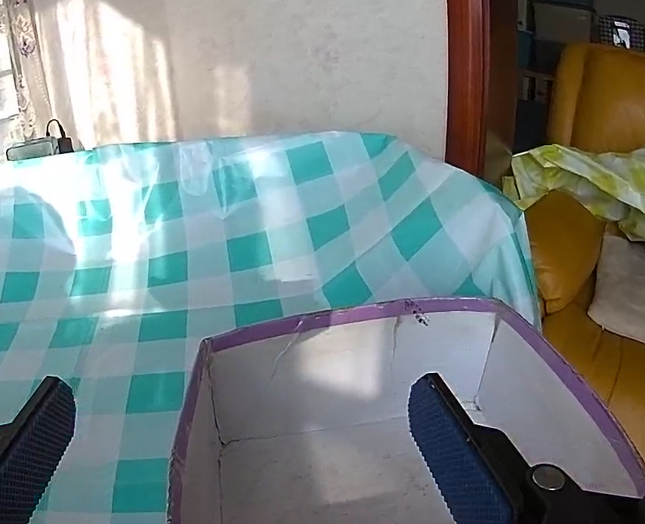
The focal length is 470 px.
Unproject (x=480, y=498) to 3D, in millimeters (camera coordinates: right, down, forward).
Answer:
(32, 45, 78)

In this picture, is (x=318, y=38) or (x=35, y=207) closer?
(x=35, y=207)

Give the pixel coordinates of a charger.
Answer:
(36, 149)

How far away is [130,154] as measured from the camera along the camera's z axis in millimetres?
635

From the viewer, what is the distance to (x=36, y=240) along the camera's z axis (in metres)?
0.609

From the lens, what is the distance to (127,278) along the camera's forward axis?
1.967 ft

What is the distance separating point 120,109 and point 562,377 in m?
1.141

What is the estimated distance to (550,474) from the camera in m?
0.075

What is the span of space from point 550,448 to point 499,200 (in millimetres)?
231

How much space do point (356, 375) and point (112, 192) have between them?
18.61 inches

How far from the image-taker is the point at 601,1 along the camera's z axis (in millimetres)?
2962

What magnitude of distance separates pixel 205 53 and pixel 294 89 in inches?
11.67

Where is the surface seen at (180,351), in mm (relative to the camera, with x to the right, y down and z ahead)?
(-152, 98, 483)

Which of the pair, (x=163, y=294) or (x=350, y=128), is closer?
(x=163, y=294)

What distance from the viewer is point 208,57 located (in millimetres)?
1071

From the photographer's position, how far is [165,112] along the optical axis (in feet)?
3.928

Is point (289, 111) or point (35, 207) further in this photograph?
point (289, 111)

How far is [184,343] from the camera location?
1.621 feet
